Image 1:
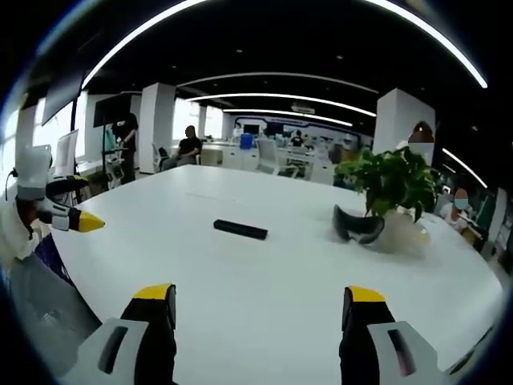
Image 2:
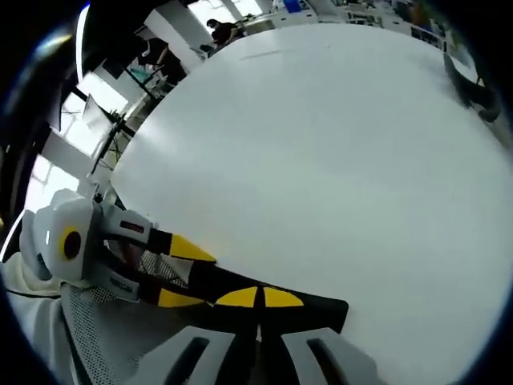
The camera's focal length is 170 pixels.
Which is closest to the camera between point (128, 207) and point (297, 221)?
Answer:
point (297, 221)
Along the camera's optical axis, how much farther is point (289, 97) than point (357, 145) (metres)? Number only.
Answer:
0.071
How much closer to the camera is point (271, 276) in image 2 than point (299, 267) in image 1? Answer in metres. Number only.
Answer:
0.198
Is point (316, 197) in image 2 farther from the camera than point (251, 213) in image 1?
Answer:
No.
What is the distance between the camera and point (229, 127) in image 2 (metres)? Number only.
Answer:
0.243
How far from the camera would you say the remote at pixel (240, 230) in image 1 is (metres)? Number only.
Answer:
0.440
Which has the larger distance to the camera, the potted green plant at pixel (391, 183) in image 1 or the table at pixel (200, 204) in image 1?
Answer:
table
